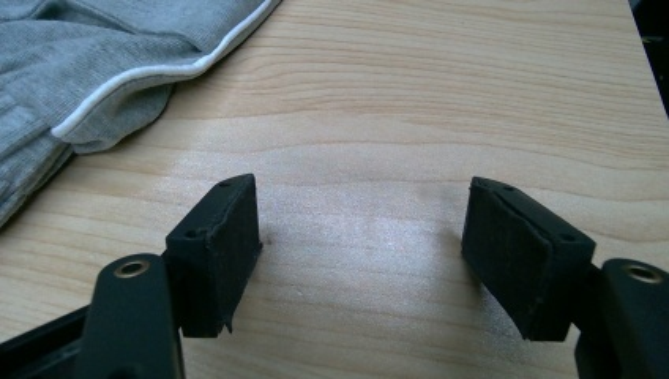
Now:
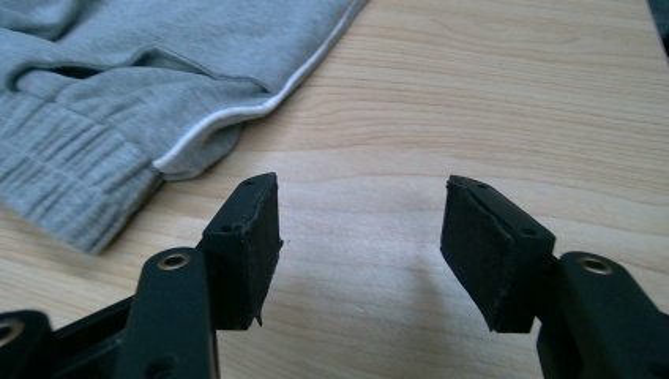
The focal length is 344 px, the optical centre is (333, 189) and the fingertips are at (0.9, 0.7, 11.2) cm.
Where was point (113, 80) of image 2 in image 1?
[6, 35]
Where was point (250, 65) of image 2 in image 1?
[179, 21]
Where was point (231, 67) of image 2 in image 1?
[157, 23]
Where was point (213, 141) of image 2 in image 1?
[131, 106]
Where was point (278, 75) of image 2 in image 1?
[211, 31]
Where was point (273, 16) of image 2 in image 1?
out of view
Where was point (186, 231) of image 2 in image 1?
[102, 211]
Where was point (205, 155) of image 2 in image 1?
[121, 122]
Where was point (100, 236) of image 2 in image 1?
out of view
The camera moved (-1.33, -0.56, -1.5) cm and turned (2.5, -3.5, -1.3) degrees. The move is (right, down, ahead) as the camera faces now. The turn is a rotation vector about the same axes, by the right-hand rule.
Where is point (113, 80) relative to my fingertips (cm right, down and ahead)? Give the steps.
Match in image 1: (6, 35)
Lens distortion: small
Corrected for the turn = (6, 35) rotated by (-2.5, 3.5, 1.3) degrees = (52, 54)
Shift in x = 52 - 113 = -61 px
Pixels from centre = 52 - 333 = -281 px
Depth = (focal length * move right - pixels from centre * move ahead) / shift = (344 * (-1.33) - (-281) * (-1.5)) / (-61) = (-457.52 - 421.5) / (-61) = -879.02 / (-61) = 14.4 cm
Right of the camera = (x - centre x) * depth / focal length = (113 - 333) * 14.4 / 344 = -9.2 cm
Down from the camera = (y - centre y) * depth / focal length = (80 - 189) * 14.4 / 344 = -4.6 cm
From the fingertips = (right, down, depth) - fingertips = (-9.2, -4.6, 14.4) - (0.9, 0.7, 11.2) = (-10.1, -5.3, 3.2) cm
If I closed now, would that point be between the fingertips? no
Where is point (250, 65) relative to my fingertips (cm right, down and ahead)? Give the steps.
Match in image 1: (179, 21)
Lens distortion: small
Corrected for the turn = (179, 21) rotated by (-2.5, 3.5, 1.3) degrees = (210, 40)
Shift in x = 210 - 250 = -40 px
Pixels from centre = 210 - 333 = -123 px
Depth = (focal length * move right - pixels from centre * move ahead) / shift = (344 * (-1.33) - (-123) * (-1.5)) / (-40) = (-457.52 - 184.5) / (-40) = -642.02 / (-40) = 16.1 cm
Right of the camera = (x - centre x) * depth / focal length = (250 - 333) * 16.1 / 344 = -3.9 cm
Down from the camera = (y - centre y) * depth / focal length = (65 - 189) * 16.1 / 344 = -5.8 cm
From the fingertips = (right, down, depth) - fingertips = (-3.9, -5.8, 16.1) - (0.9, 0.7, 11.2) = (-4.8, -6.5, 4.9) cm
If I closed now, would that point be between the fingertips? no
